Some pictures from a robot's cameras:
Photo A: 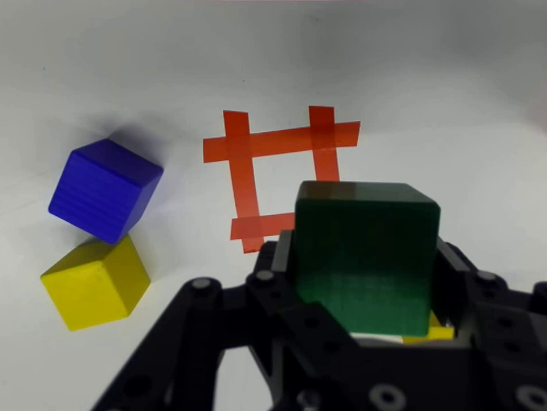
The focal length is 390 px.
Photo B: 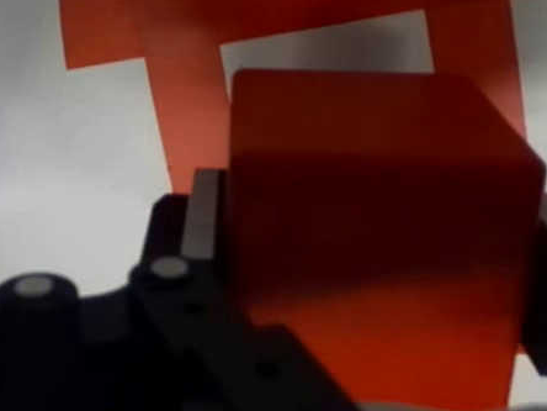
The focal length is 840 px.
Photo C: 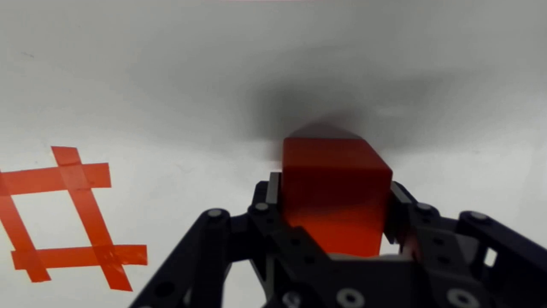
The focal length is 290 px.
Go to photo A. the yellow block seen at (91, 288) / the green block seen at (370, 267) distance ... 8.7 inches.
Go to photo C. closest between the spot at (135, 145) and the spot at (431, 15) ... The spot at (431, 15).
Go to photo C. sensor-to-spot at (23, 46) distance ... 7.0 inches.
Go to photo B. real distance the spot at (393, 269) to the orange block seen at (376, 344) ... 0.6 inches.
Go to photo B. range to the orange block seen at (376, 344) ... 5.9 inches.
